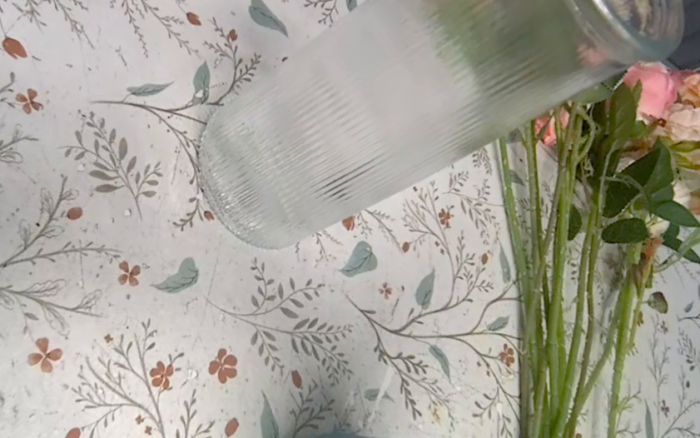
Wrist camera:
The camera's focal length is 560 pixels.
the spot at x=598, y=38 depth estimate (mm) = 185
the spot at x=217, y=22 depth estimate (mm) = 338
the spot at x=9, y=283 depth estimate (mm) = 220
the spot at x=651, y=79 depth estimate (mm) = 556
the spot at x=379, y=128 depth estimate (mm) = 234
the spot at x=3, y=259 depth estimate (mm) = 221
